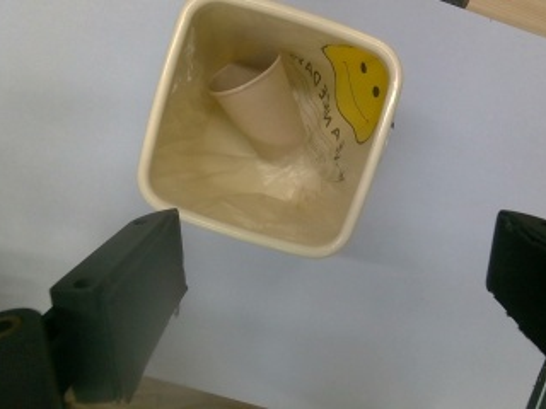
Give a pixel on the tan paper cup, and its distance along the optical axis in millimetres.
(260, 106), 335 mm
depth from camera for the bin seen at (203, 169)
377 mm.
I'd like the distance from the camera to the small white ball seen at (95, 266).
The camera can't see the small white ball from here.
